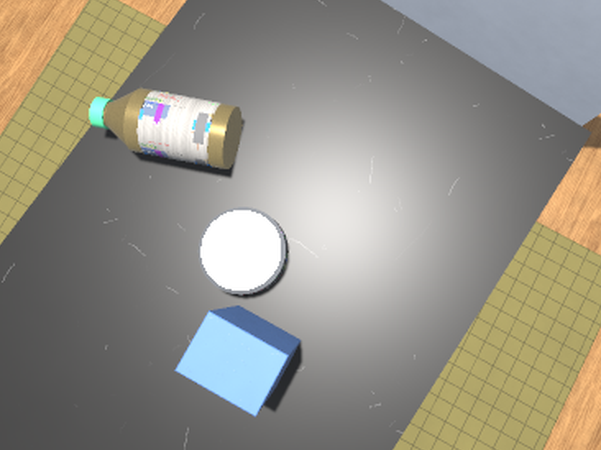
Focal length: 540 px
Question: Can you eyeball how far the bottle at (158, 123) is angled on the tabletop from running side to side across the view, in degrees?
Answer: 12

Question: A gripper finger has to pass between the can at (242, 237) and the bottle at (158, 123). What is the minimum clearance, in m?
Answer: 0.040

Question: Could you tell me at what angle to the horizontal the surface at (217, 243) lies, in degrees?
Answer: 0

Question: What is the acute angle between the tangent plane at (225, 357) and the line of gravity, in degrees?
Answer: 90

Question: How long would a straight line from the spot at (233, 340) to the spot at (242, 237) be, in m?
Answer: 0.126

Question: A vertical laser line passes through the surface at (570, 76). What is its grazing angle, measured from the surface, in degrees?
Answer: 0

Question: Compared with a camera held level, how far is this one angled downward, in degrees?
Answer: 82

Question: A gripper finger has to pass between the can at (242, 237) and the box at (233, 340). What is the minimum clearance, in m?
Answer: 0.012

